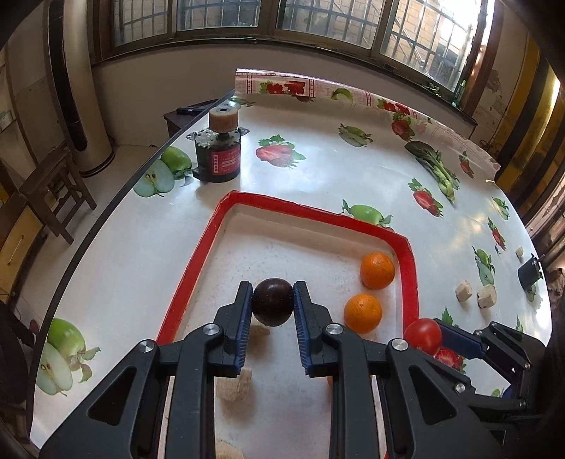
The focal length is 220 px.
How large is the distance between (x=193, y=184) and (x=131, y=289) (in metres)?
0.150

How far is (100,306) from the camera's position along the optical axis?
0.490 ft

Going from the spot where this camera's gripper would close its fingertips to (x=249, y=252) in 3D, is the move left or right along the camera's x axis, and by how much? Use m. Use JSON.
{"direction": "left", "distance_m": 0.021}

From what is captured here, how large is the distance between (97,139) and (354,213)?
1.889 meters

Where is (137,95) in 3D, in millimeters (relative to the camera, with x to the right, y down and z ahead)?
(-999, -1014, 1154)

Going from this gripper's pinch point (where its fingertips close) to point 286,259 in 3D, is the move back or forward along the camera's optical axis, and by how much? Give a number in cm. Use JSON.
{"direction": "forward", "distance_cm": 7.9}

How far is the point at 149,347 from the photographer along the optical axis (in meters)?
0.065

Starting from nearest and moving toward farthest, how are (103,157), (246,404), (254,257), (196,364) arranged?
(196,364) < (246,404) < (254,257) < (103,157)

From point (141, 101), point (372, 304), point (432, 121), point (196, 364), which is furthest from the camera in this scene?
point (141, 101)

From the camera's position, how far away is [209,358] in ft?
0.225

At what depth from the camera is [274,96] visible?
417 mm

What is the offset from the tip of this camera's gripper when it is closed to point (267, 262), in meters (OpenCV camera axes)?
(-0.003, -0.005, 0.075)

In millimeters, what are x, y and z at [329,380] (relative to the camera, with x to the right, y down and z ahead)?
(47, 122, 143)

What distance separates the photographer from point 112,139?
1.502 meters

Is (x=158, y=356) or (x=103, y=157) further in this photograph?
(x=103, y=157)

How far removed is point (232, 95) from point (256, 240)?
16.28 inches

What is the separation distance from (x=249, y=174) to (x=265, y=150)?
0.064m

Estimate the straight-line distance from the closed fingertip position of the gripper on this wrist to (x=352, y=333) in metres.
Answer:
0.064

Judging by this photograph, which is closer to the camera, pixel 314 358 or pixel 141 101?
pixel 314 358

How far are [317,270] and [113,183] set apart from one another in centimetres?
168.9

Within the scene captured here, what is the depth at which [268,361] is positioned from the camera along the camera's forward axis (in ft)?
0.501

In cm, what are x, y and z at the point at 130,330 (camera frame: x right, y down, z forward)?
(-12.5, 8.7, 14.8)

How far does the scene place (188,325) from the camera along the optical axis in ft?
0.531

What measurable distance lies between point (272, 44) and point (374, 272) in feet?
4.067

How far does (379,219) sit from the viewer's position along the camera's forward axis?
0.859 feet

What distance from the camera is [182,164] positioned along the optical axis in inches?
10.44
